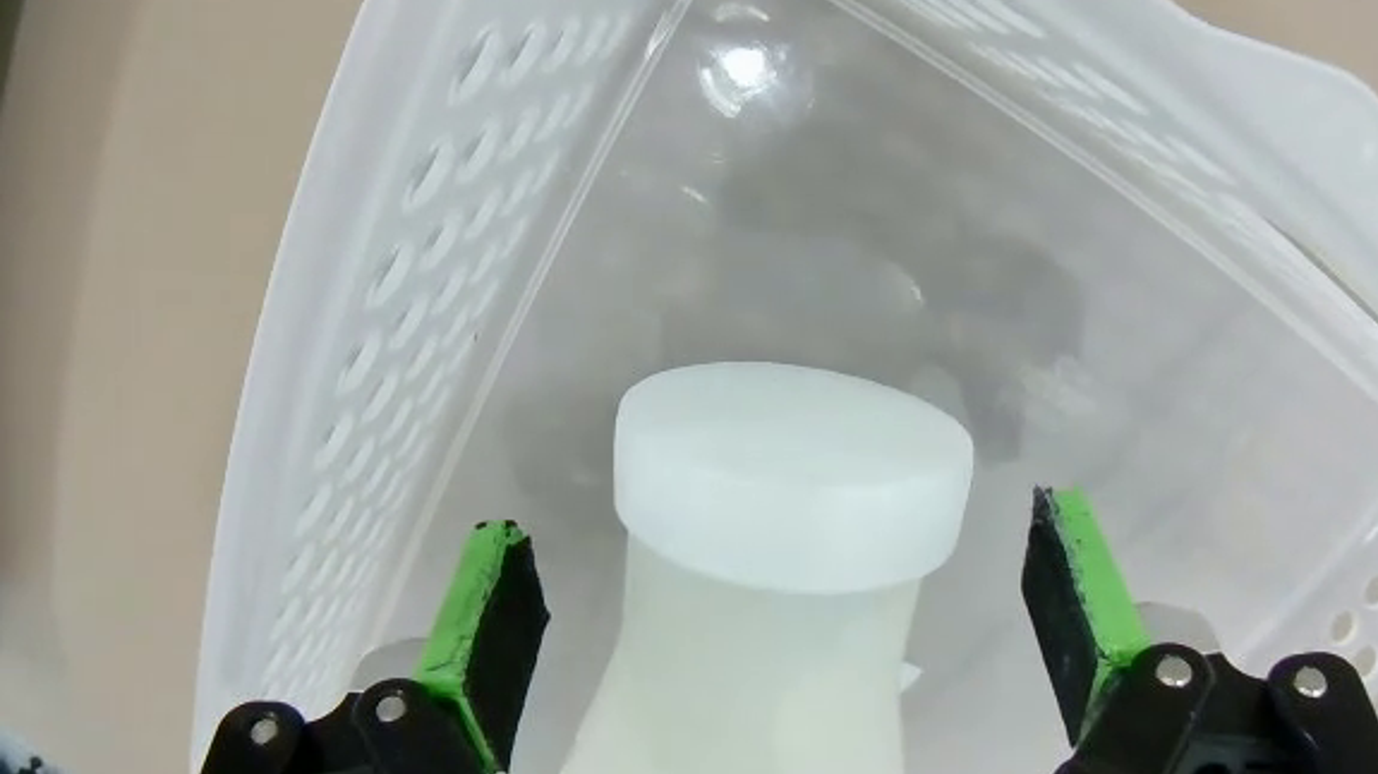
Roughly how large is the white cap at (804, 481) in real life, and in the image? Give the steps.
Actual size ≈ 5.1 cm
Edge pixels: (614, 456), (963, 502)
Size in the image = √((963 − 614)² + (502 − 456)²) = 352 px
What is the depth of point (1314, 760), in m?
0.071
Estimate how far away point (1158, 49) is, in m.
0.061
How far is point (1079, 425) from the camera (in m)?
0.155
